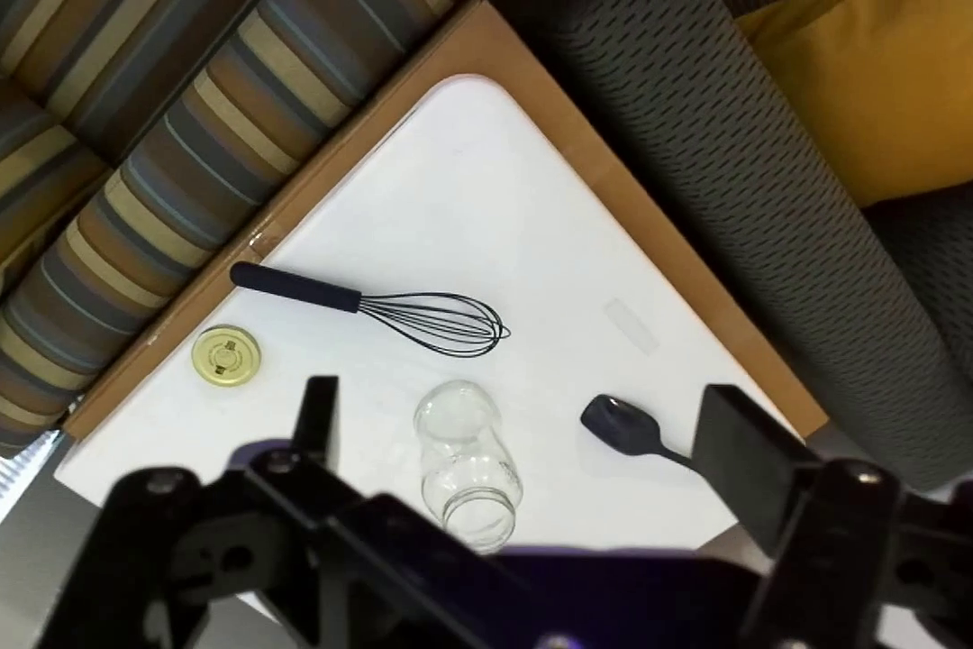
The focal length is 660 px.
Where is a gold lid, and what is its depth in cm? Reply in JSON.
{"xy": [225, 354], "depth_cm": 66.0}
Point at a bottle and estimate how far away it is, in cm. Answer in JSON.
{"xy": [468, 464], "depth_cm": 56.4}
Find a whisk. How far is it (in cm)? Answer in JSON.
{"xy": [340, 296], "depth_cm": 61.7}
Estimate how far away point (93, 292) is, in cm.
69.6
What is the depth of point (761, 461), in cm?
13.4
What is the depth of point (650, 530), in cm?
78.6
